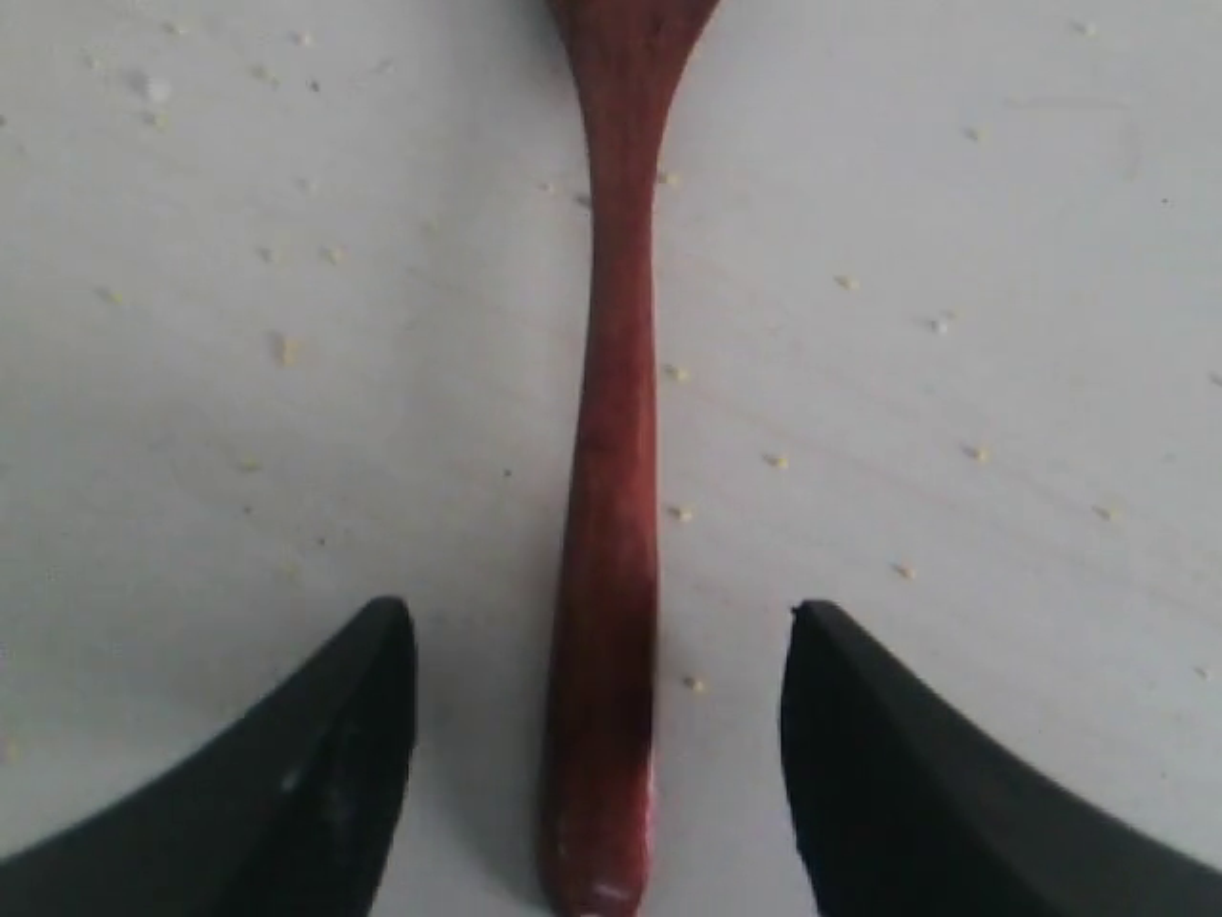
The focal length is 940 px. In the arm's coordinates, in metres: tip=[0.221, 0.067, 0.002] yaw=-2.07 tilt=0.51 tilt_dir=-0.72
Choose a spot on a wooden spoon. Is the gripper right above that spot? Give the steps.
Wooden spoon: pixel (631, 46)
Where the gripper would land: (591, 658)
Error right in the image ≈ 0.004 m
Error up in the image ≈ 0.091 m
Image right, in the arm's axes = (cos(yaw), sin(yaw)) = (cos(-2.07), sin(-2.07)) = (-0.479, -0.878)
Image up, in the arm's axes = (-sin(yaw), cos(yaw)) = (0.878, -0.479)
Move = error right × image right + error up × image up = 0.004 × (-0.479, -0.878) + 0.091 × (0.878, -0.479) = (0.078, -0.047) m
Goal = tip + move = (0.221, 0.067) + (0.078, -0.047) = (0.299, 0.020) m
Length of the move = √(0.078² + (-0.047)²) = 0.091 m
Lined up (within 0.02 m)? 0.091 ≥ 0.02, so no
